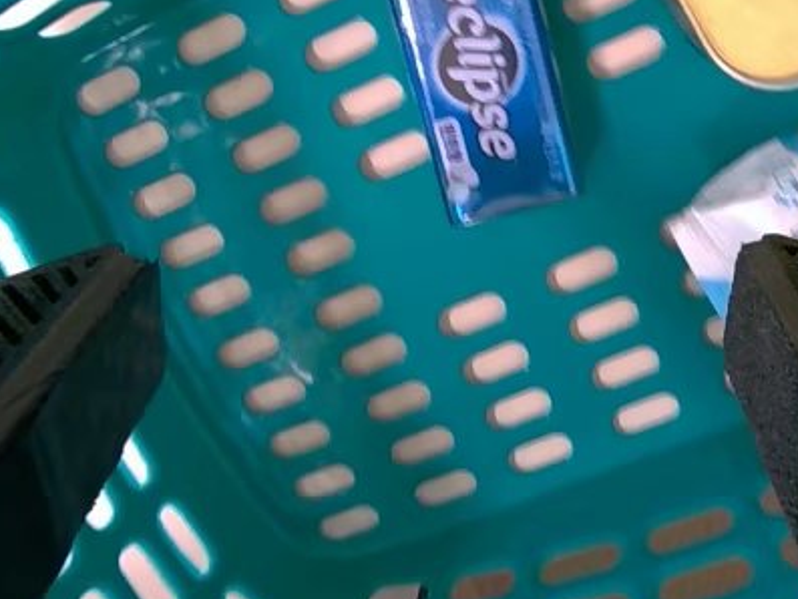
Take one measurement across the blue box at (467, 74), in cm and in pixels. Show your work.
True size ≈ 3.7 cm
Edges: (415, 88), (550, 54)
Size in the image = √((550 − 415)² + (88 − 54)²) = 139 px
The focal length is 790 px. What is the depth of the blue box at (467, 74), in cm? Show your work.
Distance from the camera = focal length × true size / size in the image = 790 × 3.7 / 139 = 21.0 cm
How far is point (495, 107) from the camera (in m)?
0.21
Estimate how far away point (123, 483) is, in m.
0.23
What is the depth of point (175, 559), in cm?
23.6
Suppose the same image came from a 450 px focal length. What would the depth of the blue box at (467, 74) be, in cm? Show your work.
Distance from the camera = focal length × true size / size in the image = 450 × 3.7 / 139 = 12.0 cm
